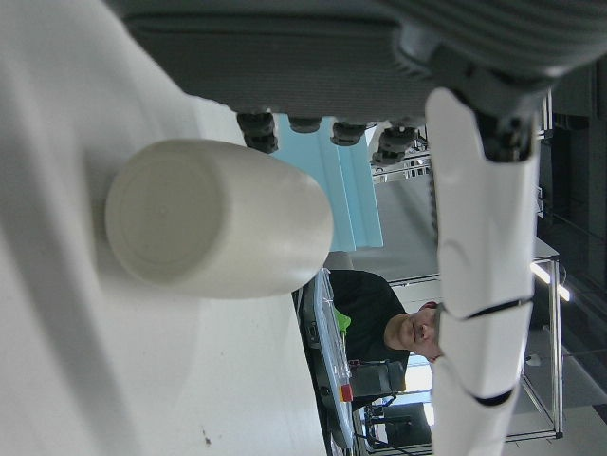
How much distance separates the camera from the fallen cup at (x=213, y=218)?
Maybe 13.7 cm.
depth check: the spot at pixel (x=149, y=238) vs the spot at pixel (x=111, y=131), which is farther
The spot at pixel (x=111, y=131) lies farther out.
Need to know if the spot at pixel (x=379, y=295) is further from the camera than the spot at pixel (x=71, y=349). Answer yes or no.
Yes.
